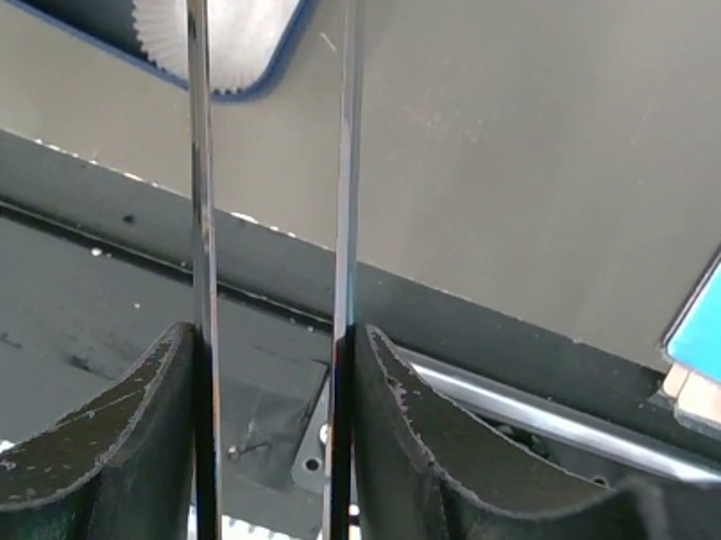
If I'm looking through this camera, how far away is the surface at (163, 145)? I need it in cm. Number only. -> 32.8
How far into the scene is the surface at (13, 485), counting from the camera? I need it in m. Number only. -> 0.066
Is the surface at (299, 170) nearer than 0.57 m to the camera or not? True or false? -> True
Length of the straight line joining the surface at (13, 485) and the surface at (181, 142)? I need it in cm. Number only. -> 27.9
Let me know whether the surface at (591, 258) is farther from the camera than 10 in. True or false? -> True
